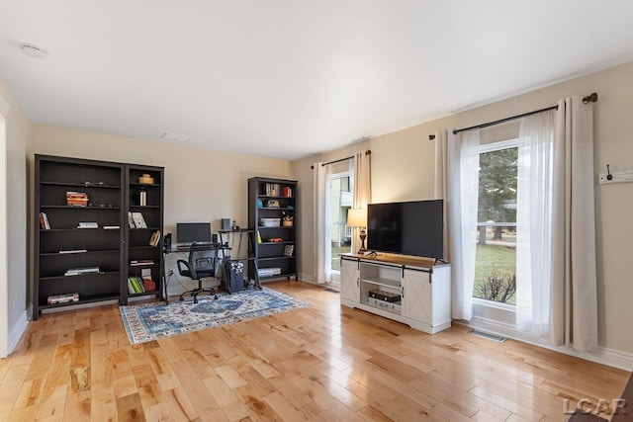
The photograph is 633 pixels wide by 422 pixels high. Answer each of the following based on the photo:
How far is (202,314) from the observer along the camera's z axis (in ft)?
12.8

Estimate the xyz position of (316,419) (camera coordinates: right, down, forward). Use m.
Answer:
(0.00, 1.30, 1.90)

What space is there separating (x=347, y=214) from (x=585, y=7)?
3555mm

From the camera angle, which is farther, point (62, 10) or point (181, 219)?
point (181, 219)

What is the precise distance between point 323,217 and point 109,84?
3.64 m

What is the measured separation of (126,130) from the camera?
4.44 m

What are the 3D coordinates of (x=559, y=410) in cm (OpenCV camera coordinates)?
(158, 130, 198)

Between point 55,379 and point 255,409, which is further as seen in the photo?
point 55,379

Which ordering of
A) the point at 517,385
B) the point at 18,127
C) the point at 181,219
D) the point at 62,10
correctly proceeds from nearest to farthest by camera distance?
the point at 62,10, the point at 517,385, the point at 18,127, the point at 181,219

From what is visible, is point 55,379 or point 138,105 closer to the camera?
point 55,379

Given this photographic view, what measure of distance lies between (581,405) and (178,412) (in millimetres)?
2653

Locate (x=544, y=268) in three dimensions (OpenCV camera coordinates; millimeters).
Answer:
(2134, 537, 2842)

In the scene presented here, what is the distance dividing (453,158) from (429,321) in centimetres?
188

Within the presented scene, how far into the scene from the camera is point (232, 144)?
5.23 metres

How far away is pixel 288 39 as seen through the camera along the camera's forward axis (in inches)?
85.6

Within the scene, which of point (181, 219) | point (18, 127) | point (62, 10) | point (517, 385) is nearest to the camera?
point (62, 10)

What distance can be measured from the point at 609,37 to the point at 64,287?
6368 mm

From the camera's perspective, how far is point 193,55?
2406mm

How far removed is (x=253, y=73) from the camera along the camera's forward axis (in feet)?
8.85

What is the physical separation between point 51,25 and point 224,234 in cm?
400

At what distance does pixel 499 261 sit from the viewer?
11.1ft

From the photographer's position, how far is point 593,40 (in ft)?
7.20

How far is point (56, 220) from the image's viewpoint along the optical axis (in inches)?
166
